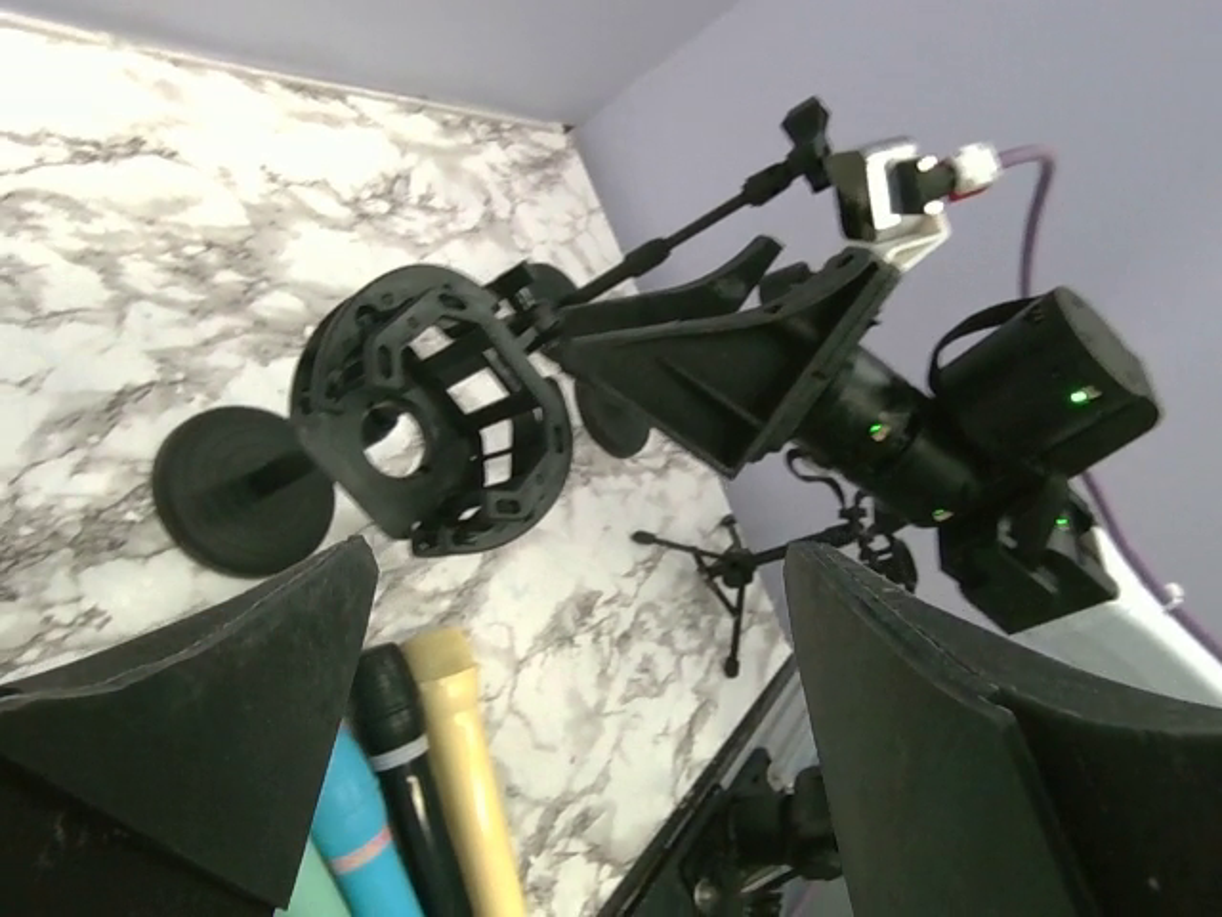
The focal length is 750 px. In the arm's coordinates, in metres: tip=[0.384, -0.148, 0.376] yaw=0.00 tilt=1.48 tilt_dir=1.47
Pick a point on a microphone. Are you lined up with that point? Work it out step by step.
Microphone: at (388, 717)
Spot straight below the gripper: (41, 774)
Gap right in the picture: about 0.156 m
Gap up in the picture: about 0.048 m
Picture right, in the arm's axes = (cos(yaw), sin(yaw)) = (cos(0.00), sin(0.00)) = (1.000, 0.000)
Picture up, in the arm's axes = (-sin(yaw), cos(yaw)) = (0.000, 1.000)
Move = gap right * picture right + gap up * picture up = 0.156 * (1.000, 0.000) + 0.048 * (0.000, 1.000) = (0.156, 0.048) m
New position = tip + move = (0.384, -0.148) + (0.156, 0.048) = (0.540, -0.100) m
Distance to move = sqrt(0.156^2 + 0.048^2) = 0.163 m
Lined up (within 0.02 m)? 0.163 >= 0.02, so no
